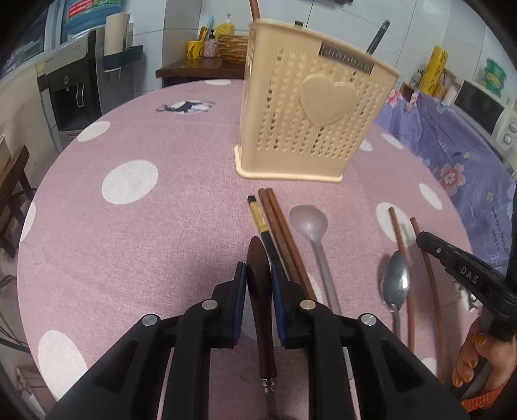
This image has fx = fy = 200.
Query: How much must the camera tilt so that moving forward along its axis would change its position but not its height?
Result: 49 deg
